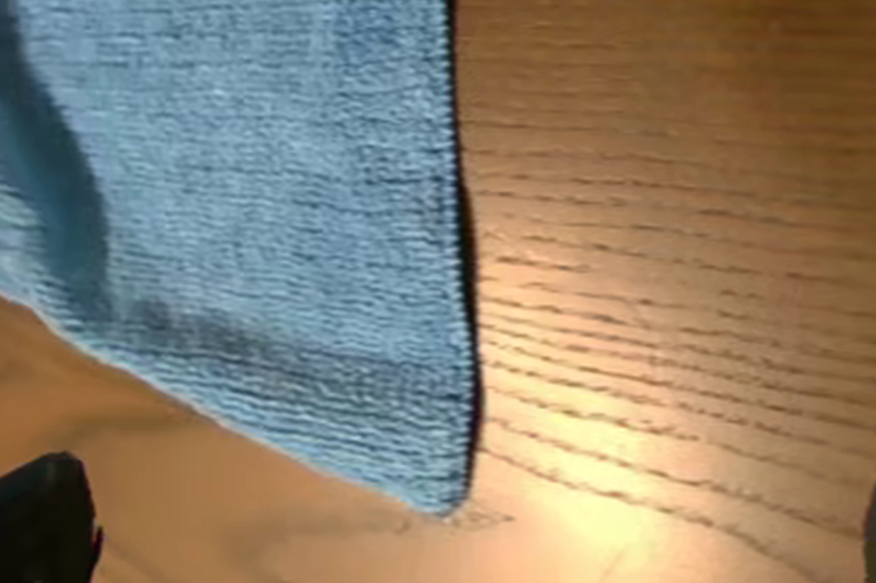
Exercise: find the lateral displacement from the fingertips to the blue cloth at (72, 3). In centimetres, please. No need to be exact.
12 to the left
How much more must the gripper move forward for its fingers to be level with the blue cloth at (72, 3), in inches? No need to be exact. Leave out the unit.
6
